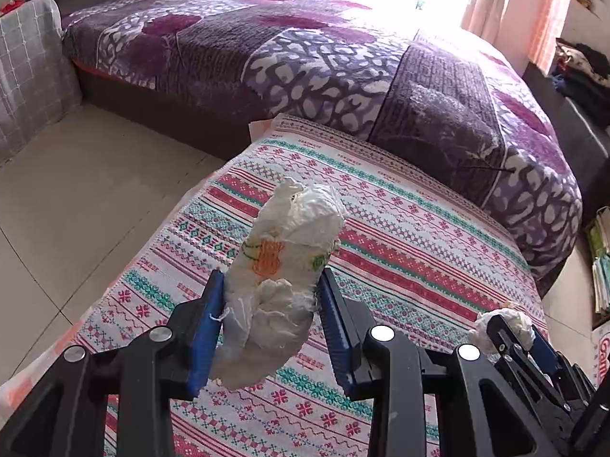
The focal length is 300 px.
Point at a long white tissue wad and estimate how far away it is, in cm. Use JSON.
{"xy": [270, 281], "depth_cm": 10.1}
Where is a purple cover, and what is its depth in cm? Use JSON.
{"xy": [267, 48], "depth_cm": 56.9}
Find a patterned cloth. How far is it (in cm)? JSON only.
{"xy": [427, 260], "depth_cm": 34.6}
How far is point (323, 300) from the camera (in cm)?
10.1
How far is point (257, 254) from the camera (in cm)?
10.7
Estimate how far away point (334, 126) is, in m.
0.54
